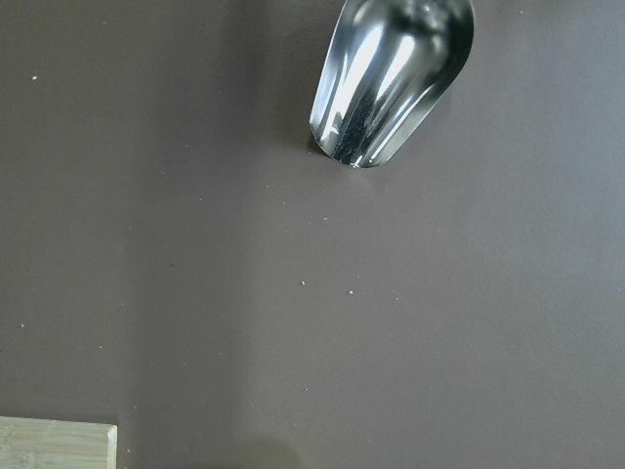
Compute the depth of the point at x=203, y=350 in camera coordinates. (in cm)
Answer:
36.8 cm.
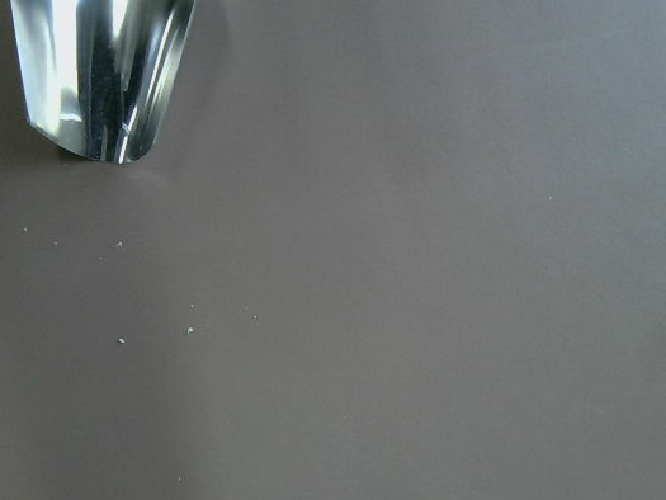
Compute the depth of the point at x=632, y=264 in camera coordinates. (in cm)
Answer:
34.3 cm.
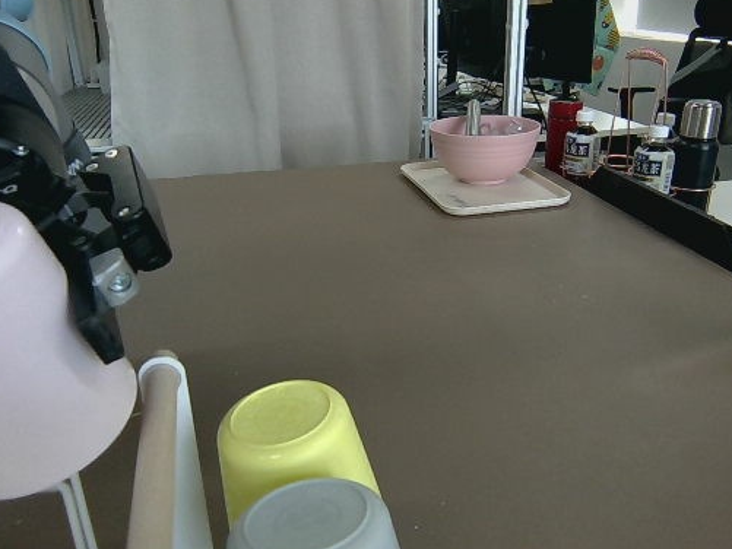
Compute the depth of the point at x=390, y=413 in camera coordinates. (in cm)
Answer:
56.7 cm.
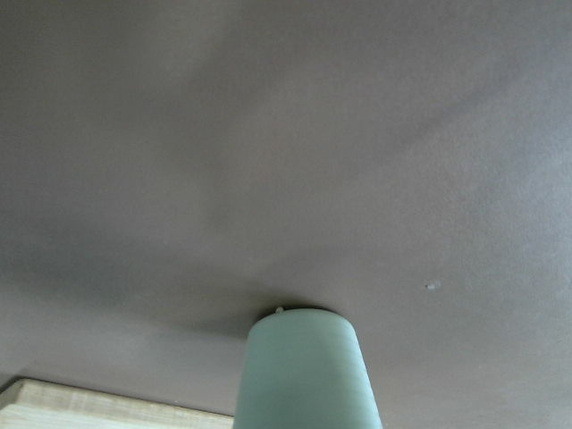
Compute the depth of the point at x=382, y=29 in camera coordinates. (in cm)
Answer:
10.1 cm.
